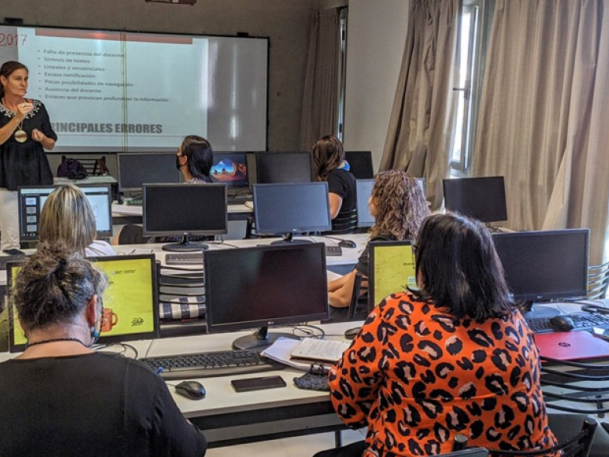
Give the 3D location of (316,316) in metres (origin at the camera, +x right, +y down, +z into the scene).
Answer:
(0.05, 0.34, 2.69)

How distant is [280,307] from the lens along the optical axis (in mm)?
2636

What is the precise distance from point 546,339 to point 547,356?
0.20 metres

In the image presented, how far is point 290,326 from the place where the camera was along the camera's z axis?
2.92 meters

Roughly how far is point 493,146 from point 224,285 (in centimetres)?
305

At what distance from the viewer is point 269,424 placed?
108 inches

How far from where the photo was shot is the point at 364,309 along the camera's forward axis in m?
3.45

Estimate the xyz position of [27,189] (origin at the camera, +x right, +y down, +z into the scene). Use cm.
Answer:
(-148, -21, 368)

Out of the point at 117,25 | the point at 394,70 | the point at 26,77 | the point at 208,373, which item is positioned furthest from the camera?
the point at 117,25

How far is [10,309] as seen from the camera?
7.80 feet

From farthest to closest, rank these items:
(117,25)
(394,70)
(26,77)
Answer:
1. (117,25)
2. (394,70)
3. (26,77)

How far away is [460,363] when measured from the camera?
172 cm

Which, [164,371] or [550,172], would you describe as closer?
[164,371]

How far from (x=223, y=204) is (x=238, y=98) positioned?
443 centimetres

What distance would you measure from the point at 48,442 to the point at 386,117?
17.9ft

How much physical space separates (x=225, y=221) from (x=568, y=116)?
7.20 feet

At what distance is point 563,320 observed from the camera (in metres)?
2.81

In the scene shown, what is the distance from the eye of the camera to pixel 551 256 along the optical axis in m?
2.93

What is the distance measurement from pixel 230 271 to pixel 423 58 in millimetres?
3735

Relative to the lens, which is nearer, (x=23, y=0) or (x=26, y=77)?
(x=26, y=77)

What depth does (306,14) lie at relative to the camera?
27.3 feet

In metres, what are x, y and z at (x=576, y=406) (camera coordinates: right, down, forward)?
(1.30, 0.85, 3.29)

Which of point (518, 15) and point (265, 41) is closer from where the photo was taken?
point (518, 15)
